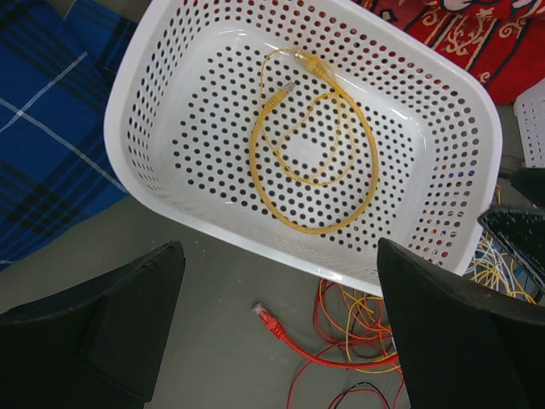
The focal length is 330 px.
> Check whether the distance from the camera to the spot at <428, 377> exceeds 0.04 m. Format: JSON
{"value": true}
> From where this photo was taken, how far away is the spot at <85, 76> in m? Format: JSON
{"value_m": 0.283}
> How far does the spot at <335, 185> lie from the point of view of this shot in m? Format: JSON
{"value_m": 0.382}
> How far from the camera would you say the spot at <519, 66> is in m? Format: JSON
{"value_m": 0.377}
